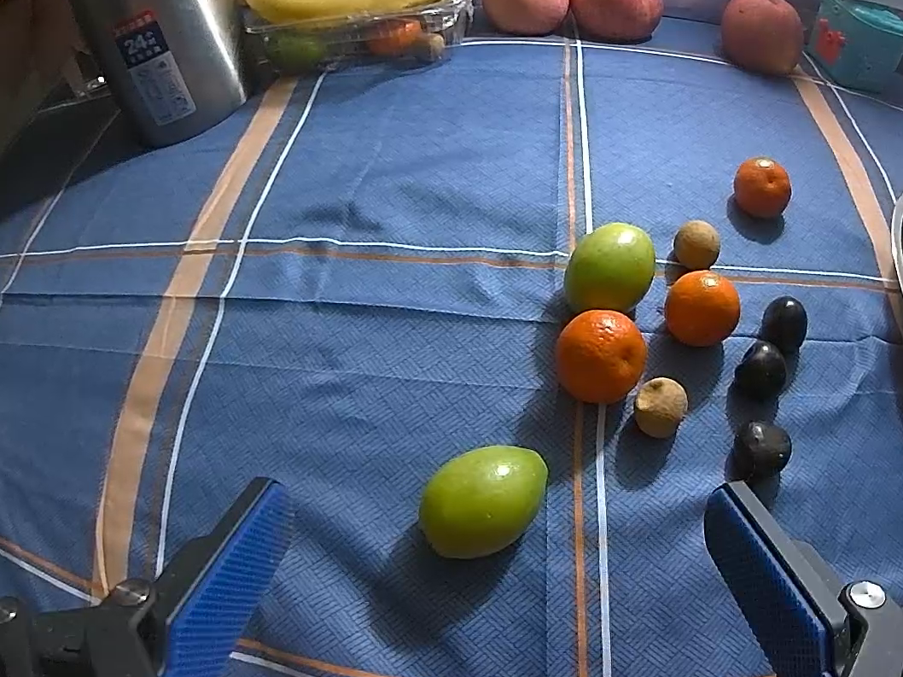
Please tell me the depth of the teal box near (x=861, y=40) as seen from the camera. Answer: About 331 mm.
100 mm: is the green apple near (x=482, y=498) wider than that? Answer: No.
